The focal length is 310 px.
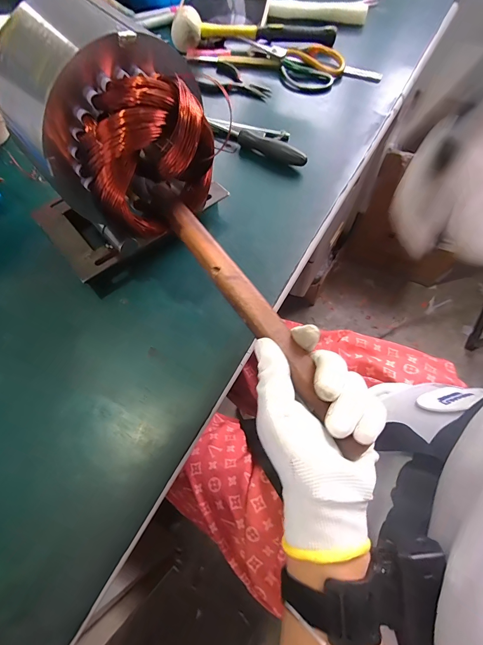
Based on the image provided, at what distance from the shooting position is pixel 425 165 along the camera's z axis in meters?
0.23

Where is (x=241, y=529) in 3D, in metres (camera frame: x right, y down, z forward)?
(0.000, 0.275, 0.401)

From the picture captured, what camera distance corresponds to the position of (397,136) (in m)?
1.01

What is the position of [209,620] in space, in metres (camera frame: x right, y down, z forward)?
(-0.084, 0.776, 0.771)

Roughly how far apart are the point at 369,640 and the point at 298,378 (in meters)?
0.16

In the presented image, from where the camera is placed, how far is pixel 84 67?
0.734ft

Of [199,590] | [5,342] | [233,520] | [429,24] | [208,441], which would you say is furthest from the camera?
[199,590]

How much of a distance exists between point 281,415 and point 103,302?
9.49 inches

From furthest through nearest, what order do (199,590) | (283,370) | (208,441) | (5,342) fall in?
(199,590) → (208,441) → (5,342) → (283,370)

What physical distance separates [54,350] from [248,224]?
0.881ft

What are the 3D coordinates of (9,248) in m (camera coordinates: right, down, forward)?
(-0.277, -0.087, 0.365)

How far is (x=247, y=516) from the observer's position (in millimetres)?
397

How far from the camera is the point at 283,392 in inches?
8.48

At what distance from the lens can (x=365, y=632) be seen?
0.18 m

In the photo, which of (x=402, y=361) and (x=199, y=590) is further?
(x=199, y=590)

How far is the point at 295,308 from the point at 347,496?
1039 millimetres

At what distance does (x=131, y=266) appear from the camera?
0.35m

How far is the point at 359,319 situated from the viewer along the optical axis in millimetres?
1212

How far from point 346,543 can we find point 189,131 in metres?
0.30

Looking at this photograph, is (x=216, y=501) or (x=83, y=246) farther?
(x=216, y=501)

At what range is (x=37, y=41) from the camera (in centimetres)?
24.5

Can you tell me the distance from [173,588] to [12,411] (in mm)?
816
